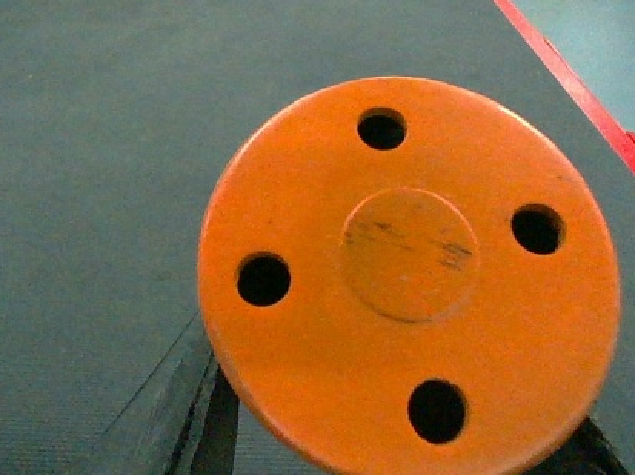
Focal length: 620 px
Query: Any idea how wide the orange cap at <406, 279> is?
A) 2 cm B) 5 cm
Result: B)
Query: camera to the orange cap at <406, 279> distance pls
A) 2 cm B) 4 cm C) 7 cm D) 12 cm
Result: C)
